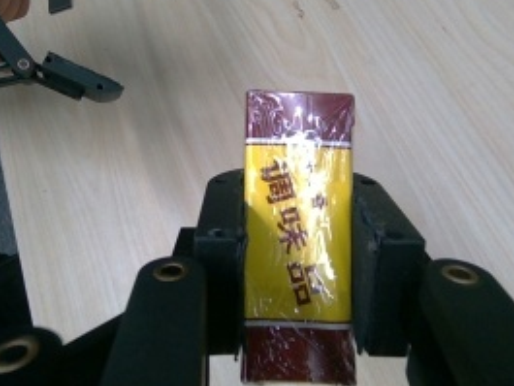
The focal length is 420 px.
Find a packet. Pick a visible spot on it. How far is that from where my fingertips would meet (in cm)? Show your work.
Where the fingertips would meet: pixel (281, 197), depth ≈ 11.2 cm
Packet: pixel (297, 344), depth ≈ 8.5 cm
Forward = object depth − fingertip depth = 8.5 − 11.2 = -2.7 cm
Right of the fingertips ≈ 0.1 cm
Down from the fingertips ≈ 2.8 cm
Straight-line distance = √(forward² + right² + down²) = √((-2.7)² + 0.1² + 2.8²) = 3.9 cm
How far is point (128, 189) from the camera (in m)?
0.30
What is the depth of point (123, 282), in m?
0.28
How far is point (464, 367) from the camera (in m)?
0.05
